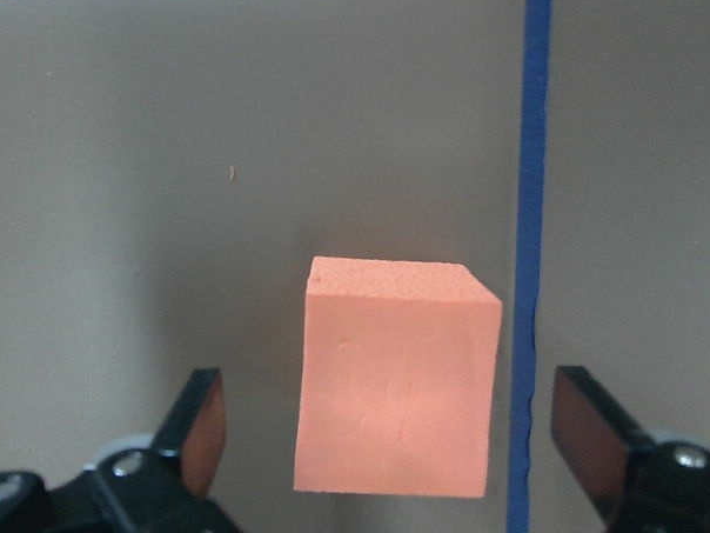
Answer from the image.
How far do I shift left or right to line up with the orange block at pixel (401, 335)? Answer in a sentence.
For the fingers to line up with the orange block at pixel (401, 335), the hand should shift 0.2 in to the right.
How far must I push the gripper forward so the fingertips line up with the orange block at pixel (401, 335)? Answer in a sentence.
The forward offset of the orange block at pixel (401, 335) from the gripper's fingertips along the gripper's pointing direction is 0.2 in.
Determine, in the wrist camera frame, whether the TCP must shift up or down to point straight at the orange block at pixel (401, 335). Answer in a sentence.
To point straight at the orange block at pixel (401, 335), the robot's hand shifts in its camera picture up.
